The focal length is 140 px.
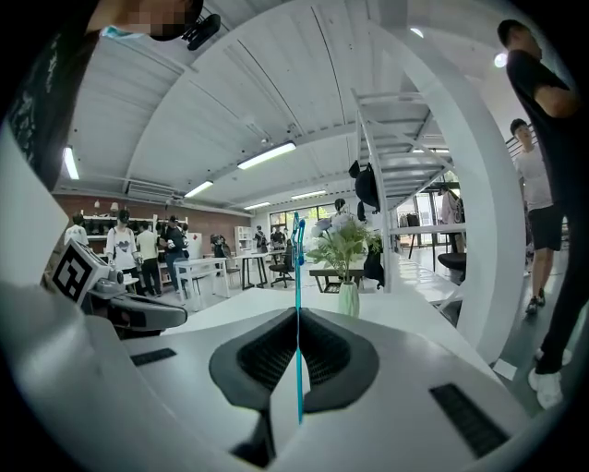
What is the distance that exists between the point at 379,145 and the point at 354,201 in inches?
154.45

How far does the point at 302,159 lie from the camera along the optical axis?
3302 millimetres

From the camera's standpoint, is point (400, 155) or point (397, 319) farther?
point (400, 155)

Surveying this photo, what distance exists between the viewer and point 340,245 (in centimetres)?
33.8

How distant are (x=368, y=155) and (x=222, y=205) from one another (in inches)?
192.83

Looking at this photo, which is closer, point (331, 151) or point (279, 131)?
point (279, 131)

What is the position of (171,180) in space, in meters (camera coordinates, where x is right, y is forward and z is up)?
(-3.603, 3.157, 1.623)

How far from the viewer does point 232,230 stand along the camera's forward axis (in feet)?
16.724

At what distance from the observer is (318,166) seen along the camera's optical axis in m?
3.708

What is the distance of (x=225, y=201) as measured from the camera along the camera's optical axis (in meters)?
4.773

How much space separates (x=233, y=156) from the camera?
2.818 meters

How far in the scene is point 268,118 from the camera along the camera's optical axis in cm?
190.1

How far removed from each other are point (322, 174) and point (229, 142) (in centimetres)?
286.9

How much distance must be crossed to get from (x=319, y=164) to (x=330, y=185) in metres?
1.257

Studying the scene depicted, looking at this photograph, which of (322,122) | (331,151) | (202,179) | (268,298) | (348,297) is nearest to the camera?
(348,297)

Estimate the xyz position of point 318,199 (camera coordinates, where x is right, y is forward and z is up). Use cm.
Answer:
(83.9, 485.6, 128.8)

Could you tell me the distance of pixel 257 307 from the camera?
52.4 centimetres

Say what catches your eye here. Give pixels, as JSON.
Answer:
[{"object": "stick", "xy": [297, 286]}]
